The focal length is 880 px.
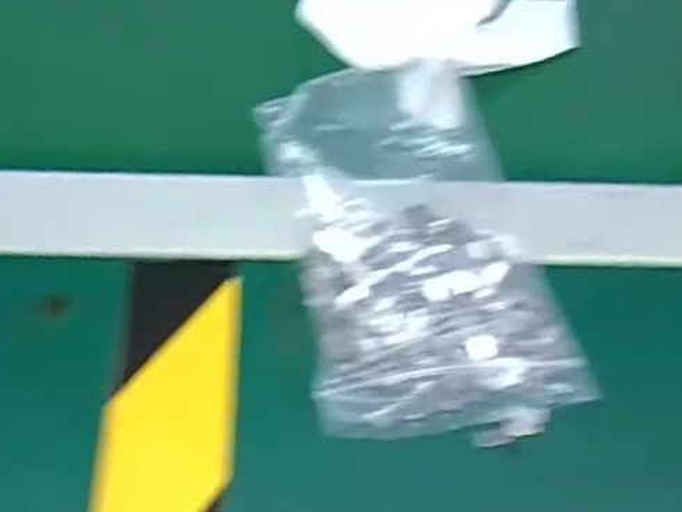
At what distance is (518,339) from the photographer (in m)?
0.318

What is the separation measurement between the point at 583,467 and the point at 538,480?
0.034 metres

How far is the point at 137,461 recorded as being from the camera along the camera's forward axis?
11.19 inches

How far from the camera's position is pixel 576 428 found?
0.655m

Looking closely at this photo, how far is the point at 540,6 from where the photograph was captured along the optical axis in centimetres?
45.2

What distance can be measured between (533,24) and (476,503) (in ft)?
1.174

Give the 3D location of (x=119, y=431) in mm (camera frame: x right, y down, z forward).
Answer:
(-73, 58, 290)

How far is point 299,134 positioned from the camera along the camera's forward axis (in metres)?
0.335

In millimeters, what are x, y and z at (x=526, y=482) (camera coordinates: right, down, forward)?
(137, 167, 652)

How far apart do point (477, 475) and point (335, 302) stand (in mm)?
372

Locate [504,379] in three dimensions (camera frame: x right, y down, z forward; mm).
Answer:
(57, 43, 310)

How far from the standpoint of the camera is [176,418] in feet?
0.964

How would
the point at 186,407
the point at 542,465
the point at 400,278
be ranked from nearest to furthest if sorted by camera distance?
the point at 186,407, the point at 400,278, the point at 542,465

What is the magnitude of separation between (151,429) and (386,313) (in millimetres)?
91

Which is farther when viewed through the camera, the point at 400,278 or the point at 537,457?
the point at 537,457

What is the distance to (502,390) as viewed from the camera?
1.015 feet

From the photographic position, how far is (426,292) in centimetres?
32.4

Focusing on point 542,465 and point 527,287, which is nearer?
point 527,287

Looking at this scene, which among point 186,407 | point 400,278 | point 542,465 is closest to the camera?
point 186,407

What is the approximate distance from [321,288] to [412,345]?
0.039m

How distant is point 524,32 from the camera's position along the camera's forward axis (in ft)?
1.454

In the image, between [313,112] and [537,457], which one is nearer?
[313,112]

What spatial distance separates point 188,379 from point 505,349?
0.112m
